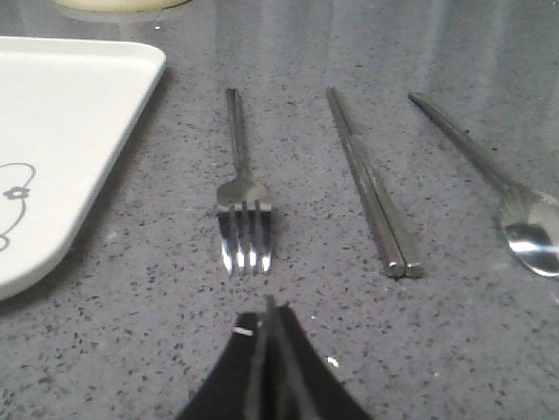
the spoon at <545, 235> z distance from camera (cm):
22.5
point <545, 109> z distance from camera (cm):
34.8
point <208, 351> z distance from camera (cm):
17.6
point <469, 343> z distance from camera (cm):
18.4
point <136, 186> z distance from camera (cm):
25.5
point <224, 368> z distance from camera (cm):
8.8
